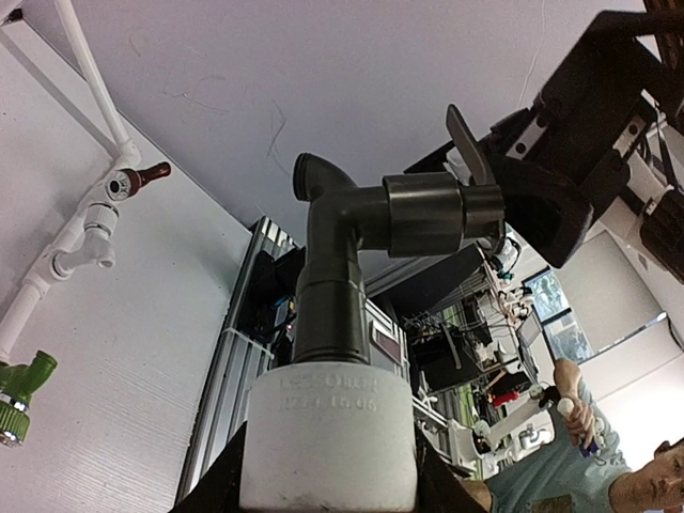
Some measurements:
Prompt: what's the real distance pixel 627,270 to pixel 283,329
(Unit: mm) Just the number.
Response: 5709

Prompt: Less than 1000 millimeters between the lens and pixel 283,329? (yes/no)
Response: yes

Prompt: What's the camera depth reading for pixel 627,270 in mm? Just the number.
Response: 4183

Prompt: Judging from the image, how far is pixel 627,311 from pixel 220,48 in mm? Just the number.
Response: 5632

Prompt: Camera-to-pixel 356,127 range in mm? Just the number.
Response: 650

